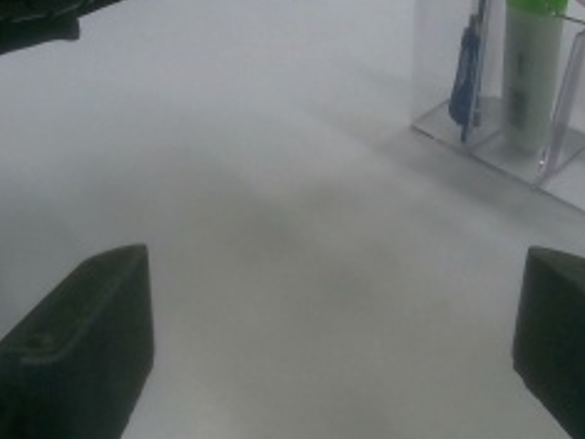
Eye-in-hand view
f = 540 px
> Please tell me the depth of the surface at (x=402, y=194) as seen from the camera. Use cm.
27.6 centimeters
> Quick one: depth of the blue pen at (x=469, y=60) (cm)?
25.9 centimeters
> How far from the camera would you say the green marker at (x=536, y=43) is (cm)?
22.6 centimeters
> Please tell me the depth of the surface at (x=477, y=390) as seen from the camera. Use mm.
195 millimeters
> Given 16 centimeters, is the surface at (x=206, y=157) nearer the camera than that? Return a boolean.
false
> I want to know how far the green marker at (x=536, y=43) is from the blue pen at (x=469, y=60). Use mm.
37 millimeters
